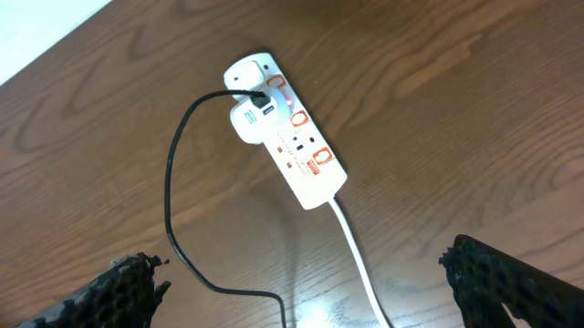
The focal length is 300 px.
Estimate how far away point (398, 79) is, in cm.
36.1
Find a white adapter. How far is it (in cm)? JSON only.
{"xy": [280, 127], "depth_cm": 34.9}
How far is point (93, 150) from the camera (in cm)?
44.0
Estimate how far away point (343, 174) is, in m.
0.36
